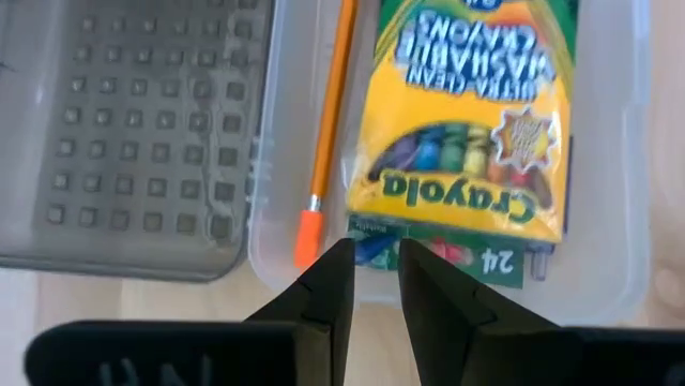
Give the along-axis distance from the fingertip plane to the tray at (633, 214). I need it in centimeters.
4.0

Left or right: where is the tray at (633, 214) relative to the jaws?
right

